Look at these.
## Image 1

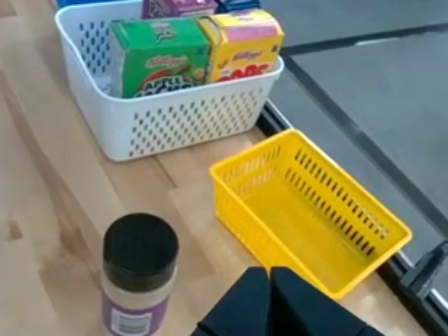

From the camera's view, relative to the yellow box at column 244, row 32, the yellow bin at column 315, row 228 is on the right.
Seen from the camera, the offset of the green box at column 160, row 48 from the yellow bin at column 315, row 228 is 13.7 cm left, 14.6 cm up and 7.7 cm back.
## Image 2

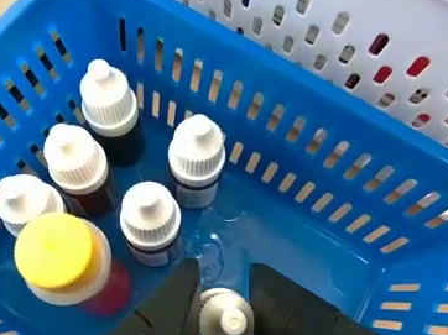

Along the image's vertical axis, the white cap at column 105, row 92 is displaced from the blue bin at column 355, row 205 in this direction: up.
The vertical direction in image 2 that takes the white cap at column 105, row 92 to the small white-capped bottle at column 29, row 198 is down.
